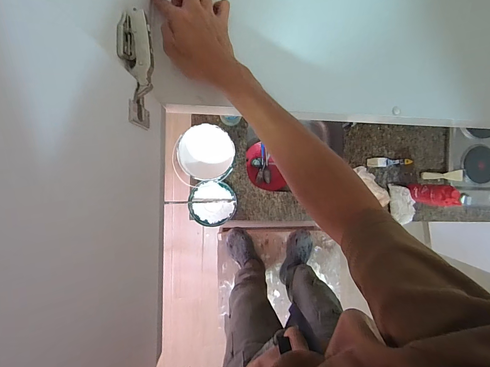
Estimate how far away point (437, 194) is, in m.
1.001
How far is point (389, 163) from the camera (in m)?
1.147
